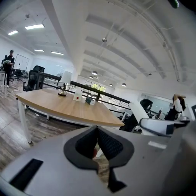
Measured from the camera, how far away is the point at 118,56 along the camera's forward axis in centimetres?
337.9

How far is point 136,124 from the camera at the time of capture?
3.075 ft

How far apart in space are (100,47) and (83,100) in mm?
3976

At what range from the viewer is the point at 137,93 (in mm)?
5421

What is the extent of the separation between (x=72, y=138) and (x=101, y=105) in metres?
1.080

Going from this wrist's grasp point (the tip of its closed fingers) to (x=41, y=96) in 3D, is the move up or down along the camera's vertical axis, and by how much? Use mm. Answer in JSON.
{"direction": "up", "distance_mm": 73}

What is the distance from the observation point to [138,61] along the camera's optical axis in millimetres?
3075

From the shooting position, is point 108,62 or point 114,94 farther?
point 114,94

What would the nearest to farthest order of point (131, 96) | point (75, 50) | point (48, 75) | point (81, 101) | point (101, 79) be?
1. point (81, 101)
2. point (48, 75)
3. point (75, 50)
4. point (131, 96)
5. point (101, 79)

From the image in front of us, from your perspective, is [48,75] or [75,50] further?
[75,50]

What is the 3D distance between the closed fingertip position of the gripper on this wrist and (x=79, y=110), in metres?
0.520

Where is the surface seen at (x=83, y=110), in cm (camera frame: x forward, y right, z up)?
(62.6, -16.4, -14.0)

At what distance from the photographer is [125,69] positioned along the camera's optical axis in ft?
14.978

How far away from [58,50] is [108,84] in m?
6.375

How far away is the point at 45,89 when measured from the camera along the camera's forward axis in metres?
0.773

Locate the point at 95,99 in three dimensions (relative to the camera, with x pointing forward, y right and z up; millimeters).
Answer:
(1445, -62, -34)

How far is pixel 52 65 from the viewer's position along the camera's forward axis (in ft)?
13.457

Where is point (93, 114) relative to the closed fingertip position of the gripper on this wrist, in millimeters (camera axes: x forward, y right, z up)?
(512, -54, -127)

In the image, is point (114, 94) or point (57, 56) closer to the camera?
point (57, 56)

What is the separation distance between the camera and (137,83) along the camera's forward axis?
5.225 metres

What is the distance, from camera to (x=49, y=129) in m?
0.917

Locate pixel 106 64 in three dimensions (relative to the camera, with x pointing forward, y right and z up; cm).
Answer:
(473.6, 79.7, 304.0)

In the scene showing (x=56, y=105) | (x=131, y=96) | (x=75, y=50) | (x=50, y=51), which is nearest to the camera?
(x=56, y=105)

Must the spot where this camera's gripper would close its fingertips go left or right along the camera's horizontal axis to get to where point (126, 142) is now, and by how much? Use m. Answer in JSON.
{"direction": "right", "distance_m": 0.032}

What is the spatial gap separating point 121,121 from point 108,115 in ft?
0.578

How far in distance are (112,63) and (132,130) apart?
4.965m

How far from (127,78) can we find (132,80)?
0.672 metres
